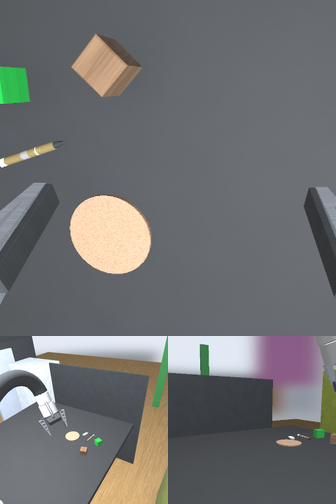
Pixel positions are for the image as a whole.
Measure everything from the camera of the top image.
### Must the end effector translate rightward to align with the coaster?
No.

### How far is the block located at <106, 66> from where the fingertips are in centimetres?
19.7

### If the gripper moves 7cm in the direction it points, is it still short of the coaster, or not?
Yes.

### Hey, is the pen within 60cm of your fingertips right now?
Yes.

